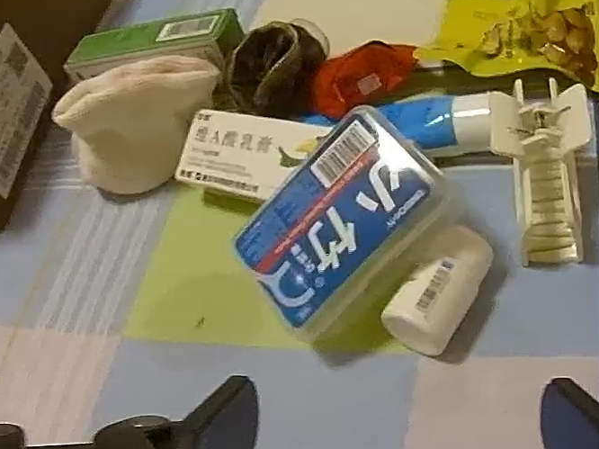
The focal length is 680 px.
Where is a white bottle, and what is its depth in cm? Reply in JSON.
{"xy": [436, 296], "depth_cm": 24.6}
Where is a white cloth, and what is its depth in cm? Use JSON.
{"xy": [130, 121], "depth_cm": 31.9}
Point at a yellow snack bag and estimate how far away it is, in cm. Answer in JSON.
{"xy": [535, 40], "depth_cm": 33.5}
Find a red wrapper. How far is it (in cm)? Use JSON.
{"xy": [360, 76], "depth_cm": 33.8}
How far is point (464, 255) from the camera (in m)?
0.256
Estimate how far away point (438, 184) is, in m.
0.241
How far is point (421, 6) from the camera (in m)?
0.396
